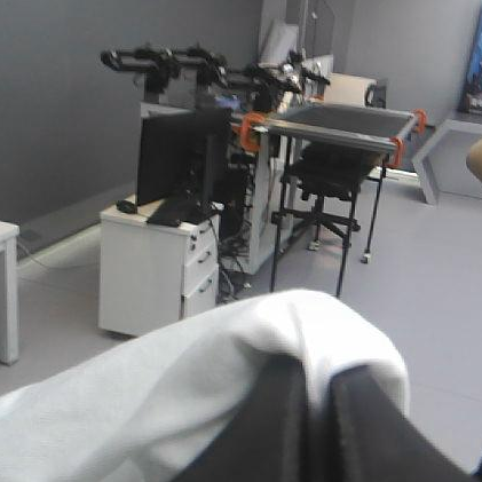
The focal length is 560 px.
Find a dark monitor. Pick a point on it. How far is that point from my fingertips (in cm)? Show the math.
Where the fingertips would meet: pixel (311, 377), depth ≈ 12.2 cm
Dark monitor: pixel (182, 163), depth ≈ 232.3 cm
Ahead = object depth - fingertip depth = 232.3 - 12.2 = 220.1 cm
Right of the fingertips ≈ -50.2 cm
Down from the fingertips ≈ -30.2 cm
Total distance = sqrt(ahead^2 + right^2 + down^2) = sqrt(220.1^2 + (-50.2)^2 + (-30.2)^2) = 227.8 cm
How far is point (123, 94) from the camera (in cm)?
351.4
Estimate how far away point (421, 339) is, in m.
2.850
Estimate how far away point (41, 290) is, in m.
2.833
